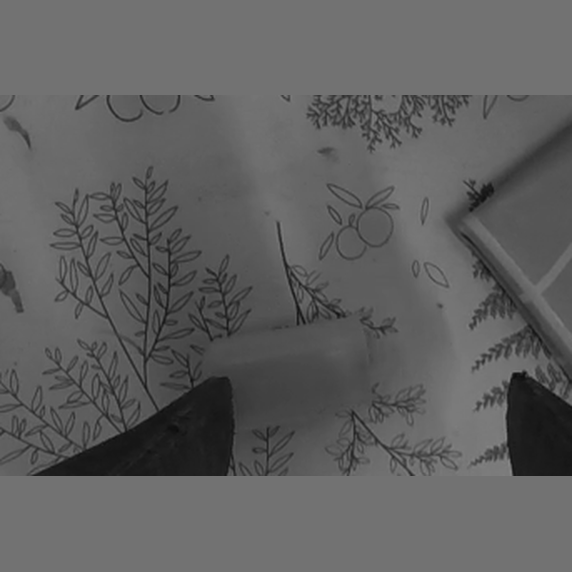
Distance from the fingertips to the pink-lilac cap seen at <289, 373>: 0.02 meters.
